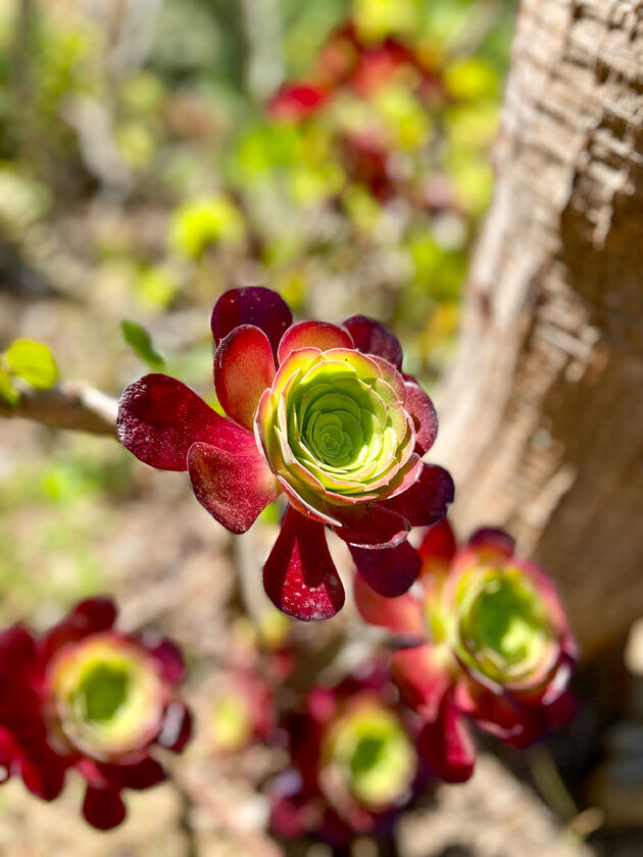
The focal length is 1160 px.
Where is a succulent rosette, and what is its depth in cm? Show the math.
Position in the image: (302, 443)
Opposite edges: (213, 333), (418, 565)
Apparent size = √((418 − 213)² + (565 − 333)²) = 310 px
Actual size ≈ 9.8 cm
Depth = focal length × actual size ÷ apparent size = 1160 × 9.8 ÷ 310 = 36.7 cm
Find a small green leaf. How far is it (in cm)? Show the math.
Position in the image: (32, 363)
Opposite edges: (10, 345), (55, 382)
Apparent size = √((55 − 10)² + (382 − 345)²) = 58 px
Actual size ≈ 2.2 cm
Depth = focal length × actual size ÷ apparent size = 1160 × 2.2 ÷ 58 = 44.0 cm
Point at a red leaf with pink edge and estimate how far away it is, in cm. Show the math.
Position in the image: (302, 570)
Opposite edges: (289, 506), (313, 619)
Apparent size = √((313 − 289)² + (619 − 506)²) = 116 px
Actual size ≈ 3.7 cm
Depth = focal length × actual size ÷ apparent size = 1160 × 3.7 ÷ 116 = 37.0 cm
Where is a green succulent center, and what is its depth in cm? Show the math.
Position in the image: (106, 696)
Opposite edges: (81, 641), (132, 748)
Apparent size = √((132 − 81)² + (748 − 641)²) = 119 px
Actual size ≈ 5.1 cm
Depth = focal length × actual size ÷ apparent size = 1160 × 5.1 ÷ 119 = 49.7 cm
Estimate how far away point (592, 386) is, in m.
0.543
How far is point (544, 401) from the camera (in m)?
0.573
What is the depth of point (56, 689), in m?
0.494
